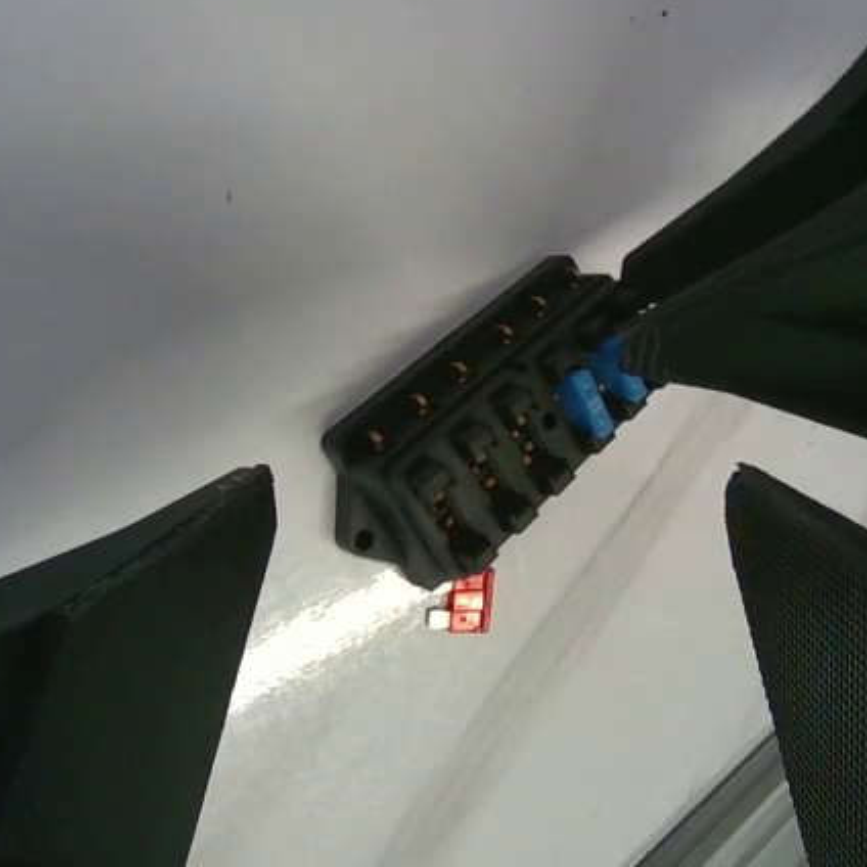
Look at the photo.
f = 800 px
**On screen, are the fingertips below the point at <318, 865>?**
No.

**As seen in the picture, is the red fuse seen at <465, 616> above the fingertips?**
No.

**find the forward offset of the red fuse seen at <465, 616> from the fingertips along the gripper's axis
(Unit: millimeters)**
12 millimeters.

